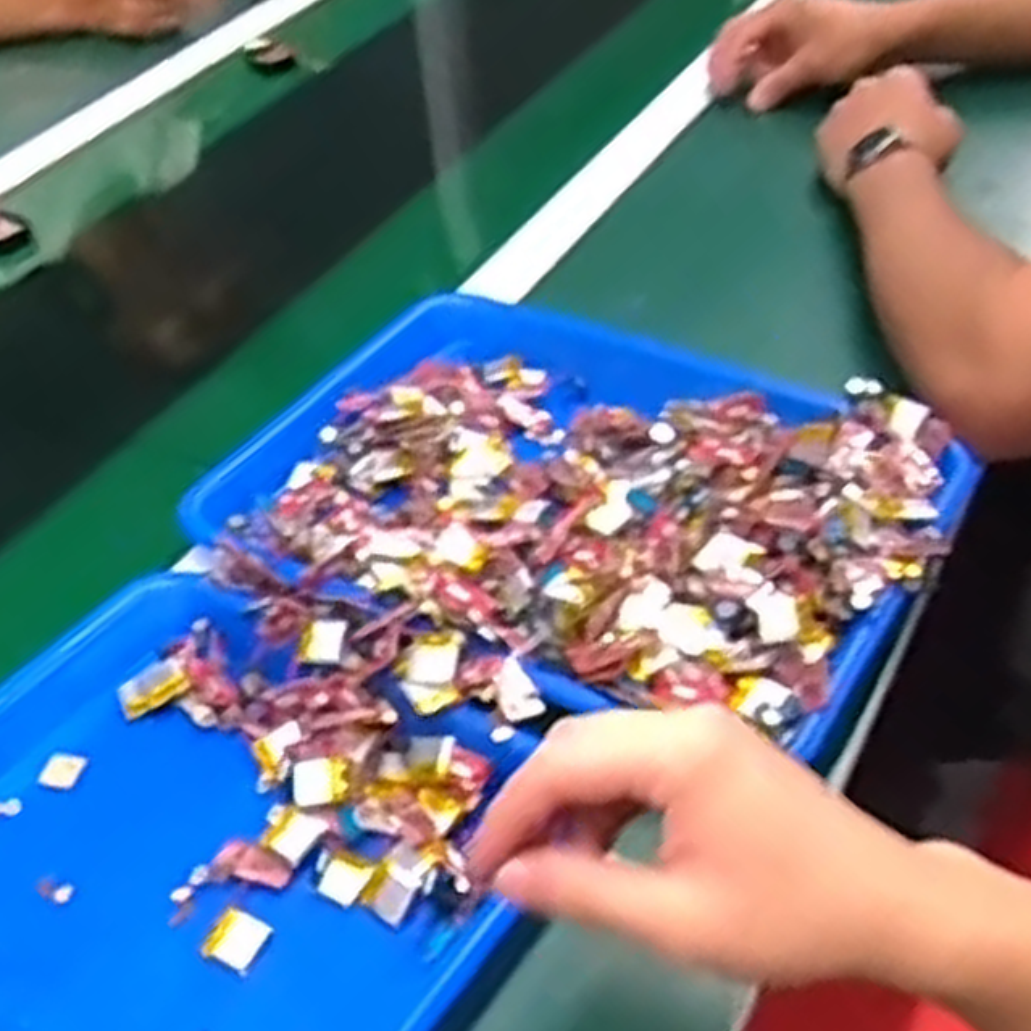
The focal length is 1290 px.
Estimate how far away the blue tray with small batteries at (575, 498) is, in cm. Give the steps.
Opposite edges: (216, 468), (889, 629)
Real span ≈ 33.6 cm
Span in the image = √((889 - 216)² + (629 - 468)²) = 692 px
Depth = focal length × real span / span in the image = 1290 × 33.6 / 692 = 62.6 cm
